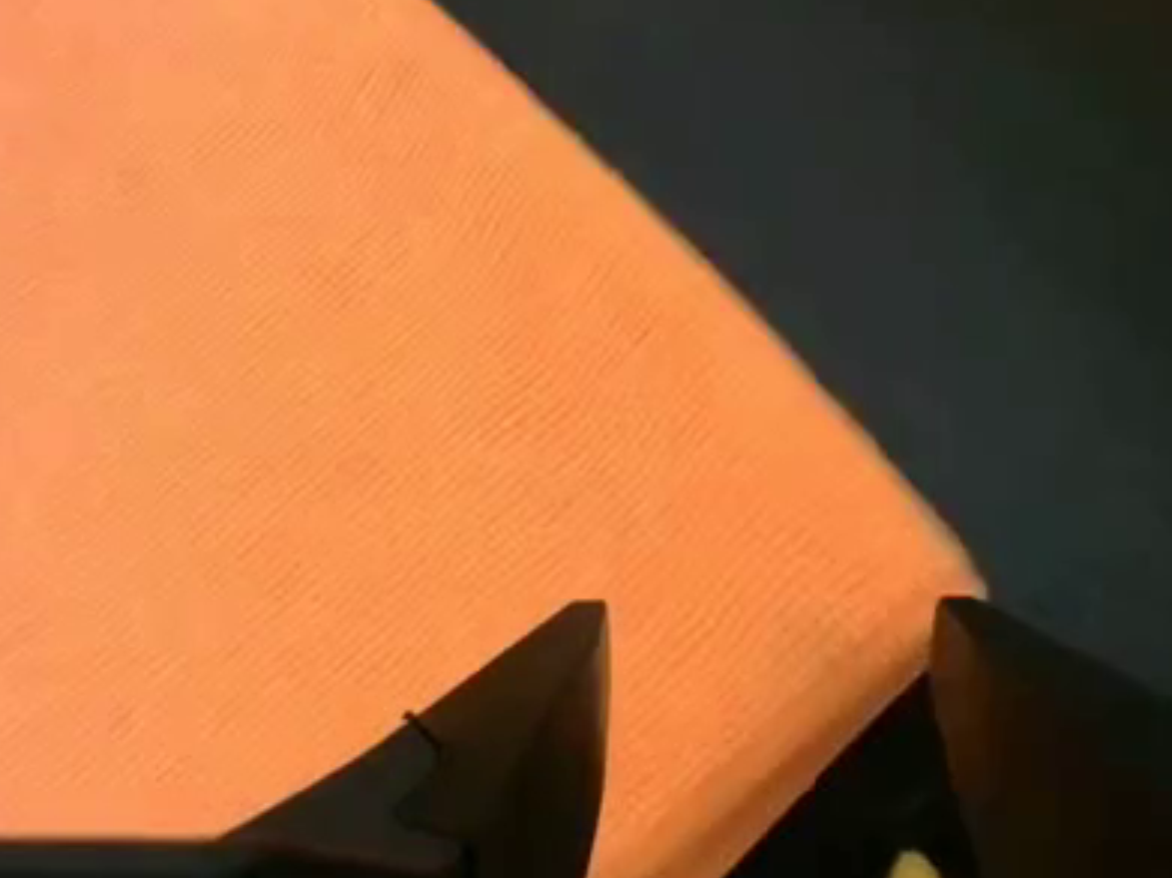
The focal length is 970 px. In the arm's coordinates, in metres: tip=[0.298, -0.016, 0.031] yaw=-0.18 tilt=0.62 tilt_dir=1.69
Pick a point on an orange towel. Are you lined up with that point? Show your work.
Orange towel: at (241, 379)
Where the gripper would land if lowered vertically: (794, 649)
Error right in the image ≈ -0.094 m
Error up in the image ≈ 0.047 m
Image right, in the arm's axes = (cos(yaw), sin(yaw)) = (cos(-0.18), sin(-0.18)) = (0.984, -0.179)
Image up, in the arm's axes = (-sin(yaw), cos(yaw)) = (0.179, 0.984)
Move = error right · image right + error up · image up = -0.094 · (0.984, -0.179) + 0.047 · (0.179, 0.984) = (-0.084, 0.063) m
Goal = tip + move = (0.298, -0.016) + (-0.084, 0.063) = (0.214, 0.047) m
Distance to move = √((-0.084)² + 0.063²) = 0.105 m
Lined up (within 0.02 m)? 0.105 ≥ 0.02, so no
